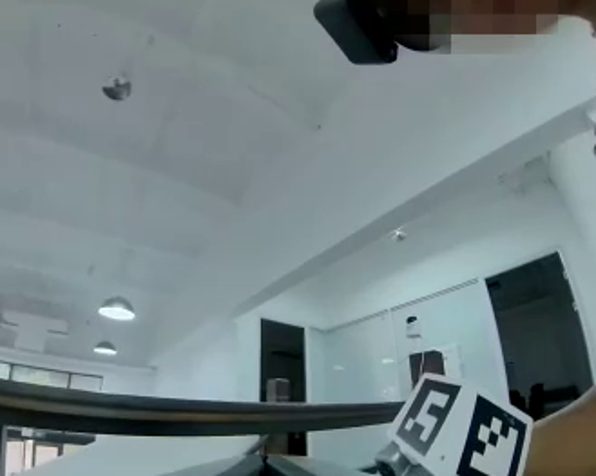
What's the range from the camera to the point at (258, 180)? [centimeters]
412.7 cm
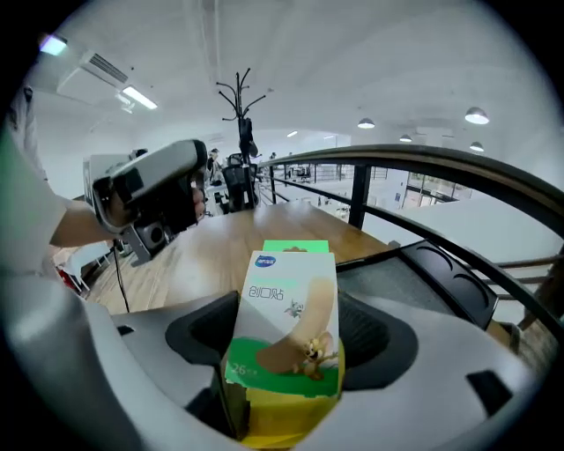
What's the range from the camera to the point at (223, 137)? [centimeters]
406.5 cm
